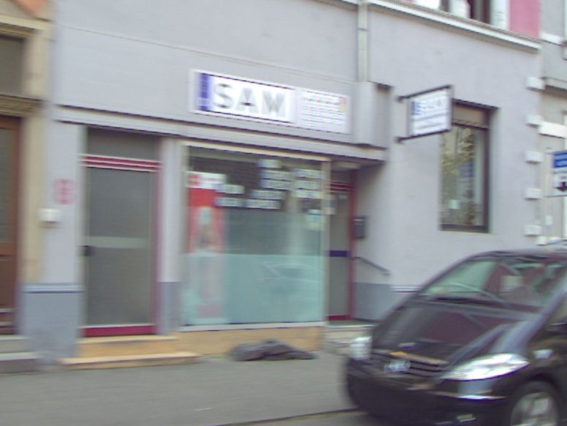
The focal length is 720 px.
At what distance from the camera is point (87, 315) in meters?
8.59

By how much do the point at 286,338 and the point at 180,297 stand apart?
1.78 meters

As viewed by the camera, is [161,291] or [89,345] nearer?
[89,345]

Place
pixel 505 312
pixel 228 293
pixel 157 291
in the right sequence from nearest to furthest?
pixel 505 312 → pixel 157 291 → pixel 228 293

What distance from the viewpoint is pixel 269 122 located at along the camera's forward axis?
10.0m

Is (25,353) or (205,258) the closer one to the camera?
(25,353)

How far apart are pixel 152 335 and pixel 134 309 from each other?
509mm

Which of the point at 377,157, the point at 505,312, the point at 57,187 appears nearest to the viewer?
the point at 505,312

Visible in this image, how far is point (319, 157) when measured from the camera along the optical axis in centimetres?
1058

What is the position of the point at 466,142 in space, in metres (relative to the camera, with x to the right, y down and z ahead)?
(3.50, -1.30, 14.45)

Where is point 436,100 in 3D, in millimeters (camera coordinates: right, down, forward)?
(2147, -1525, 10610)

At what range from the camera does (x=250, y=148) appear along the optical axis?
9.86 metres

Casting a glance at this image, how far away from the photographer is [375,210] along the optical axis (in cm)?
1135

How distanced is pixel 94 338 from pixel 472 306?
4.42m

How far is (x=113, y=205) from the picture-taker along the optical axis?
8.91m

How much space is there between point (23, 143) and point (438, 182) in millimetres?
7620

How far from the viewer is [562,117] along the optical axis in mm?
14186

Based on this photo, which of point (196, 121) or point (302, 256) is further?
point (302, 256)

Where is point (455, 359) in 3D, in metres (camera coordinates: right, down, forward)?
(1.29, 1.06, 5.56)

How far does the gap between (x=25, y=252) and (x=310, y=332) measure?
14.1 feet

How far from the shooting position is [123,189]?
905cm

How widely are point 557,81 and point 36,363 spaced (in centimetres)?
1061

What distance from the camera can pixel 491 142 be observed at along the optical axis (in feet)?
42.0
